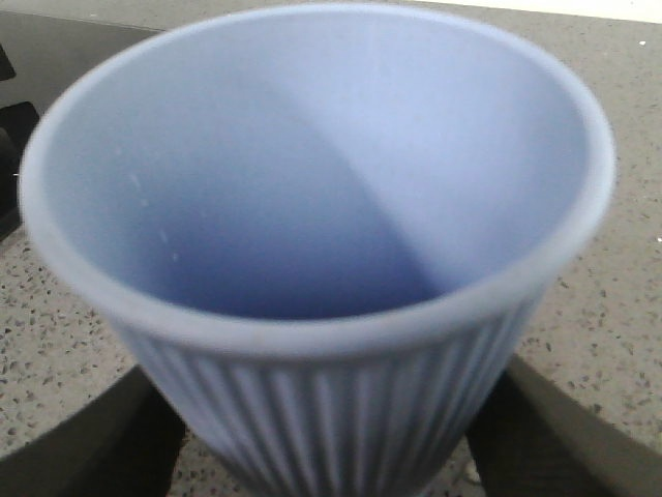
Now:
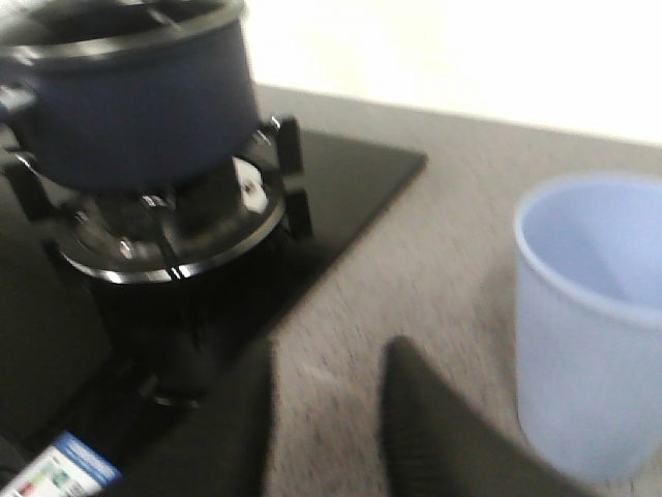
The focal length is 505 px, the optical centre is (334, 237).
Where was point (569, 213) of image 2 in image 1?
[246, 92]
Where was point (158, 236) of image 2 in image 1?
out of view
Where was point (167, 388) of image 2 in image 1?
out of view
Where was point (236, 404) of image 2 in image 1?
on the gripper
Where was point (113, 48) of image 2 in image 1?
out of view
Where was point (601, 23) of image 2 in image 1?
out of view
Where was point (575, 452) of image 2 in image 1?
out of view
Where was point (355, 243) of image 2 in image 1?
hidden
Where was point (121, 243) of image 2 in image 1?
out of view
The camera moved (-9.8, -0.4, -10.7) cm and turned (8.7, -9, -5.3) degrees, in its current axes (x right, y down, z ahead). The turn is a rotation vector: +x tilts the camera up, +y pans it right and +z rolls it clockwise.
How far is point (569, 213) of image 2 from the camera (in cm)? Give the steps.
Match in image 1: (246, 92)
Lens distortion: small
With the camera's turn undone = (246, 92) rotated by (-8.7, 9, 5.3) degrees = (337, 170)
Parallax in x = 337 - 569 = -232 px
Pixels from centre = 337 - 334 = 3 px
Depth = (focal length × move right - pixels from centre × move ahead) / parallax = (505 × (-9.8) - 3 × (-10.7)) / (-232) = (-4949 - (-32.1)) / (-232) = -4916.9 / (-232) = 21.2 cm
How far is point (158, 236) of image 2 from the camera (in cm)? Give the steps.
Match in image 1: out of view, so can't triangulate
Depth by eye ≈ 32.1 cm
